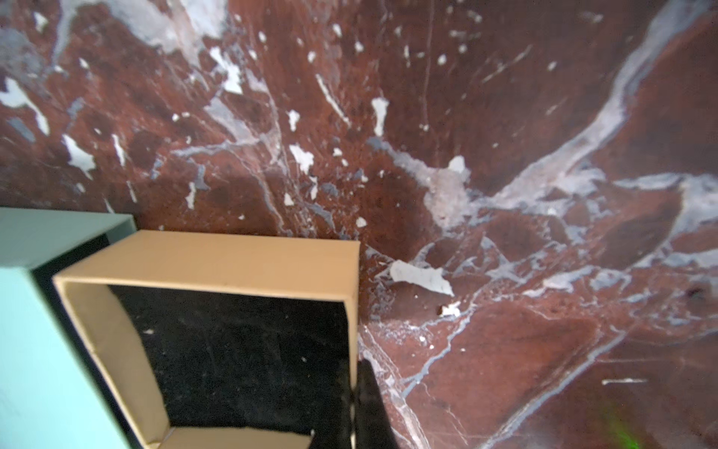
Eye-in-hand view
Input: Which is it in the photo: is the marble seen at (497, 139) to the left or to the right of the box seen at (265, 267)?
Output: right
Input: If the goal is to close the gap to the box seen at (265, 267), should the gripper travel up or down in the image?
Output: up
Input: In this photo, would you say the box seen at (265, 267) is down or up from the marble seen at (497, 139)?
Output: down
